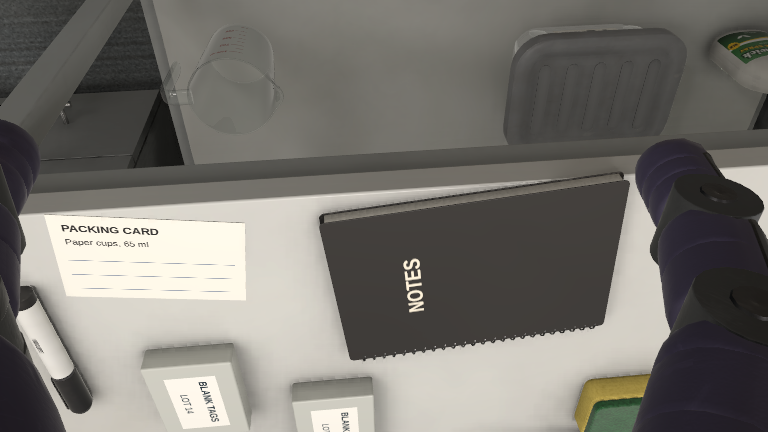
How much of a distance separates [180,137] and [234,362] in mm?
665

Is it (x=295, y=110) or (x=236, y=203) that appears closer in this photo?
(x=236, y=203)

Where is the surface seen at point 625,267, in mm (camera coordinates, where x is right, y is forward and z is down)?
(189, 474, 40)

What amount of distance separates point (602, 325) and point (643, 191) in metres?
0.42

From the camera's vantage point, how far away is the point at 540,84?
35.52 inches

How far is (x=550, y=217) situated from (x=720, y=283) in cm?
33.3

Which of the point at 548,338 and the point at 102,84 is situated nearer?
the point at 548,338

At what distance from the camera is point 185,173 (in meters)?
0.44

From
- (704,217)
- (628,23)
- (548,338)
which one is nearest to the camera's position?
(704,217)

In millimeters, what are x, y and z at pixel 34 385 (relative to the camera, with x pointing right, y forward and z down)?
(-42, 74, 21)

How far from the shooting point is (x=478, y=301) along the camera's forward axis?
0.47 metres

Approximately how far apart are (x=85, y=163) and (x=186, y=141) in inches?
6.50

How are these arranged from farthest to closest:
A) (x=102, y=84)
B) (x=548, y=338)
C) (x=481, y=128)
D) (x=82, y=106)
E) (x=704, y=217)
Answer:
(x=102, y=84)
(x=82, y=106)
(x=481, y=128)
(x=548, y=338)
(x=704, y=217)

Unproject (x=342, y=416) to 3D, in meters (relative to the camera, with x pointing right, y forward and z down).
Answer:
(-0.036, 0.531, 0.175)

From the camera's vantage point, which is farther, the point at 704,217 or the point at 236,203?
the point at 236,203

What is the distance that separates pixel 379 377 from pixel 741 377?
47.9 cm

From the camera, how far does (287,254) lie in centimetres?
43.4

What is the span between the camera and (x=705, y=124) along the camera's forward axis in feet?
3.67

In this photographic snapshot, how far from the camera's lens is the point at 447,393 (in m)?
0.56

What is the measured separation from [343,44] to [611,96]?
0.42 m

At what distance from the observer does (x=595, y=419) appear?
0.55 meters

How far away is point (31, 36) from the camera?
1.16 metres

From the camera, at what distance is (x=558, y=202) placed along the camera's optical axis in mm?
410
